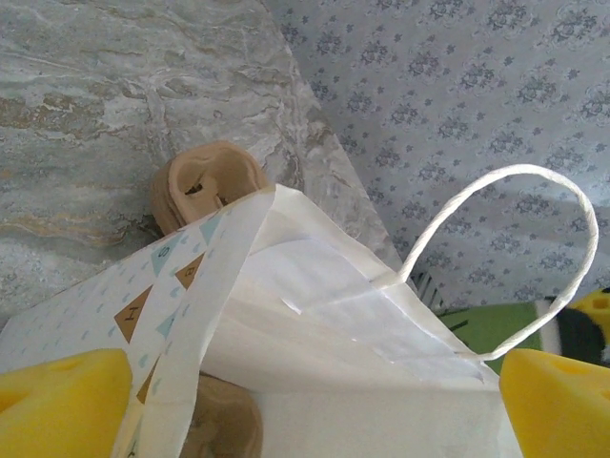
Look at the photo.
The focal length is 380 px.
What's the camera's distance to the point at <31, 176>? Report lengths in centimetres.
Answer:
Somewhere near 29.7 centimeters.
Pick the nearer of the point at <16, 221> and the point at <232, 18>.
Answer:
Pretty sure it's the point at <16, 221>.
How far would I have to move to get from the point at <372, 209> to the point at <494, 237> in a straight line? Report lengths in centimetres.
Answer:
roughly 23.1 centimeters
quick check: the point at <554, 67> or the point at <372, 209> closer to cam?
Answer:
Looks like the point at <554, 67>.
